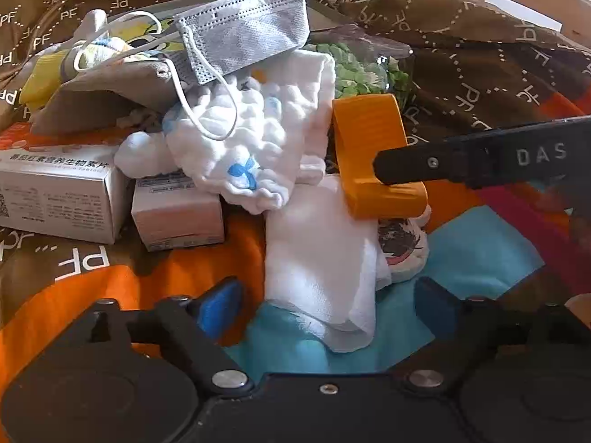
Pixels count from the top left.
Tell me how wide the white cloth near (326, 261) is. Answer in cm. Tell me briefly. 6.2 cm, roughly.
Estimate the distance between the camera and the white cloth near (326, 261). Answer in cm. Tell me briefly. 16.5 cm or so.
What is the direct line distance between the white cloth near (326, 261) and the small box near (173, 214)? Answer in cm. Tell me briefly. Roughly 8.8 cm.
